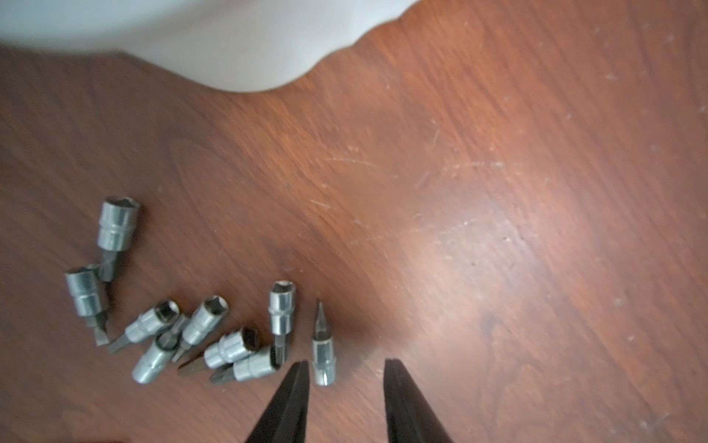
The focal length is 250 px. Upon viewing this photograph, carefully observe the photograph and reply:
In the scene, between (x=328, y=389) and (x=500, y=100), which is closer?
(x=500, y=100)

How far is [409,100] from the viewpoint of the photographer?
9.2 centimetres

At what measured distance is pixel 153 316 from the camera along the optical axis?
4.00 inches

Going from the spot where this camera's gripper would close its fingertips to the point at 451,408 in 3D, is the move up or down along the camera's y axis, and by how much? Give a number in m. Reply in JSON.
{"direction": "down", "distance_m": 0.030}

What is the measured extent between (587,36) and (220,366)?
0.614 feet

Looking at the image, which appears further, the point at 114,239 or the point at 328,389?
the point at 328,389

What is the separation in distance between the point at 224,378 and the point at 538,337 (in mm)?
140

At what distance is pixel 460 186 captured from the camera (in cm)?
9.7

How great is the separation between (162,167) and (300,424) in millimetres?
103

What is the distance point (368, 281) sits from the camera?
10.6 centimetres

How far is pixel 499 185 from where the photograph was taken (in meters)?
0.097

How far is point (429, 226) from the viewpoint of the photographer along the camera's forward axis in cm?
10.1

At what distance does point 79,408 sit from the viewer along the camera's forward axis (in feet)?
0.408

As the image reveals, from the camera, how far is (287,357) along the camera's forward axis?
0.112 metres

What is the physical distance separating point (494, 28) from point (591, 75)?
0.038 m

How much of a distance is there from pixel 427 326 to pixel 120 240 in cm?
13.0

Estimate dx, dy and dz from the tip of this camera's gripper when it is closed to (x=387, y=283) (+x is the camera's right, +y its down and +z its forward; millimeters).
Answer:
(16, -28, 11)

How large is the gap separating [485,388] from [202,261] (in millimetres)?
139

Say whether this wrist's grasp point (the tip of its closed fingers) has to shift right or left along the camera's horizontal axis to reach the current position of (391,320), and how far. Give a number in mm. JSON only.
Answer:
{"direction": "right", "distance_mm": 18}

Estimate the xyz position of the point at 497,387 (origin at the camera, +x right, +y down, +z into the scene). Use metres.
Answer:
(0.069, 0.070, 0.115)

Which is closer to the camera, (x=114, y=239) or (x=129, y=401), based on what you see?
(x=114, y=239)

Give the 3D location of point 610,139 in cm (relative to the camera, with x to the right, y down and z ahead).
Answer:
(9.7, -3.1, 9.2)

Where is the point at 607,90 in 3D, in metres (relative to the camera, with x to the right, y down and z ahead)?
(0.093, -0.046, 0.089)

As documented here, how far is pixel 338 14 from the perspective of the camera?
0.278ft

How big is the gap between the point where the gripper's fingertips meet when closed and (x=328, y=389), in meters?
0.032
